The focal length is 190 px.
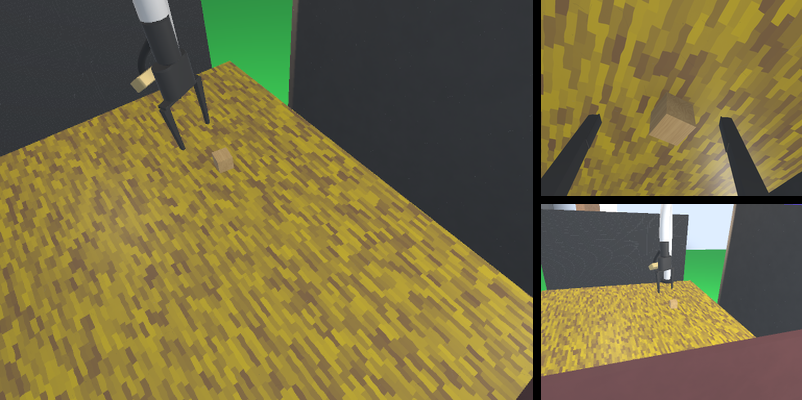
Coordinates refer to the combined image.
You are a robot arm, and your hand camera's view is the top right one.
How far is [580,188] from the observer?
13.24 inches

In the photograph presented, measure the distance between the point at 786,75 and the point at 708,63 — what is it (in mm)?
84

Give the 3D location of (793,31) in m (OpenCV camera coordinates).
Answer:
(0.109, -0.060, 0.170)

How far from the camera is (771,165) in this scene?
301 mm

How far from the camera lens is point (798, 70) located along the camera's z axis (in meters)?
0.195

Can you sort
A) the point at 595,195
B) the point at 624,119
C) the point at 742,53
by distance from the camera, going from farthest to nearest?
the point at 595,195 → the point at 624,119 → the point at 742,53

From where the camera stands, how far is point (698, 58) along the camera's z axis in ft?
0.608

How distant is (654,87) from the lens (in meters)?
0.206

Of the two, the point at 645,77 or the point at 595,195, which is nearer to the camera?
the point at 645,77

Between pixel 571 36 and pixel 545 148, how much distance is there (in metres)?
0.179

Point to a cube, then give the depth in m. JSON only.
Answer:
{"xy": [672, 119], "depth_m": 0.186}

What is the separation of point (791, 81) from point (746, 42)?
0.074 m

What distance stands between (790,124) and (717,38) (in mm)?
158

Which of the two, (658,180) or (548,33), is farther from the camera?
(658,180)

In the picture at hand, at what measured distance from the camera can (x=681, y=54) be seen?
18.3 centimetres

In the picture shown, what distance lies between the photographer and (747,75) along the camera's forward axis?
198 mm

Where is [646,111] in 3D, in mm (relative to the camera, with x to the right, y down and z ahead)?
(-30, 16, 227)

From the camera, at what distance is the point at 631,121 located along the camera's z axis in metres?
0.237
